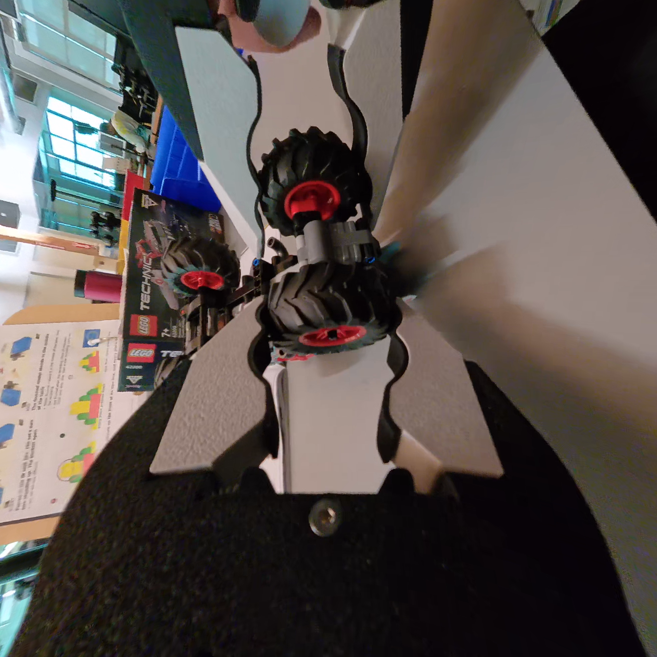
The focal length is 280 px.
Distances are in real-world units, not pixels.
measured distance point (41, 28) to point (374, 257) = 305.9 in
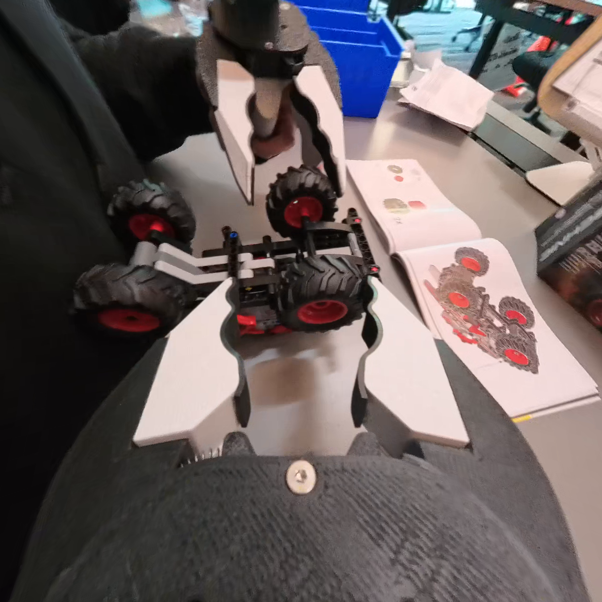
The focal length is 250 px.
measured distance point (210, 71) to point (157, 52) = 5.6 in
